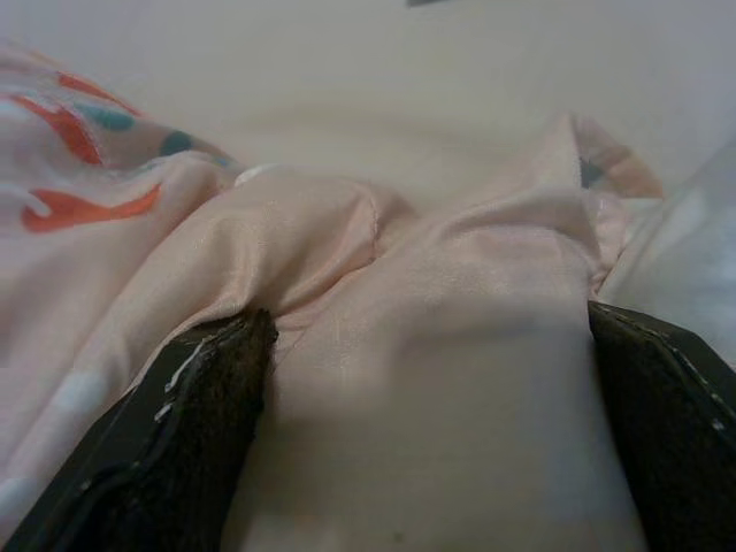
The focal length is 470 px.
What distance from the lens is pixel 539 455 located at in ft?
0.272

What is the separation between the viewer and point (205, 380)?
0.233 feet

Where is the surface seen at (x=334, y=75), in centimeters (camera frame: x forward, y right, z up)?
(19.1, -1.4, 8.2)

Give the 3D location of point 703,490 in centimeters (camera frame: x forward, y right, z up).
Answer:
(6.4, 4.6, -3.0)

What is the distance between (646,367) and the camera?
7.7cm

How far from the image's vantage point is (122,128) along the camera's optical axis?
126 millimetres

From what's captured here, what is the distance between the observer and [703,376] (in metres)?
0.067

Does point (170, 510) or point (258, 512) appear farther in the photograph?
point (258, 512)

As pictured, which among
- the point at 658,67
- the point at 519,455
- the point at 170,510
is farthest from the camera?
the point at 658,67

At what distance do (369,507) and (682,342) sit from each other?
0.059 metres

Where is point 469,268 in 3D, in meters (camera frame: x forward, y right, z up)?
(0.097, 0.021, 0.001)

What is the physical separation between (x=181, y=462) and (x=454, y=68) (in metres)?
0.155

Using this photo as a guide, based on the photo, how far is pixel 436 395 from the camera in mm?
90

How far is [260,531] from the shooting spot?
0.267 ft

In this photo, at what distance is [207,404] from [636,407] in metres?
0.071

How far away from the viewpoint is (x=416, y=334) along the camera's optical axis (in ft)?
0.304

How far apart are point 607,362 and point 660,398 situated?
16 millimetres

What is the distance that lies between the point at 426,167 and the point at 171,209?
0.096 meters

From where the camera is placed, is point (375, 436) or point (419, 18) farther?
point (419, 18)

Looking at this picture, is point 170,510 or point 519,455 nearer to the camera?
point 170,510

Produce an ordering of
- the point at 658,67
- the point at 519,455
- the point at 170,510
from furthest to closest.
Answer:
the point at 658,67 → the point at 519,455 → the point at 170,510

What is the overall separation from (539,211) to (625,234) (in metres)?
0.028

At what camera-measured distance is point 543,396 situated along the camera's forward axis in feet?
0.286
